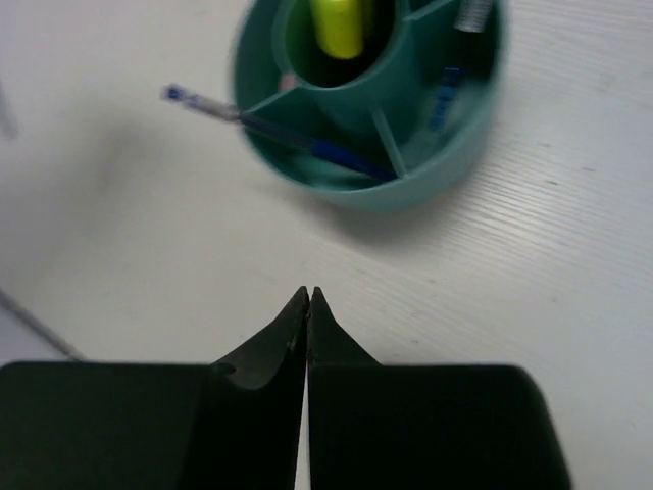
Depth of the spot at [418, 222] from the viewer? The depth is 0.282 m.
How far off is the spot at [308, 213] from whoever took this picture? Its depth is about 0.311 m.
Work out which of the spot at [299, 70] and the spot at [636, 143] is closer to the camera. The closer one is the spot at [299, 70].
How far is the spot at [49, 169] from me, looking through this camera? Roughly 0.415 m from the viewpoint.
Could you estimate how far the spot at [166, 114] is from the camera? Around 0.366 m.
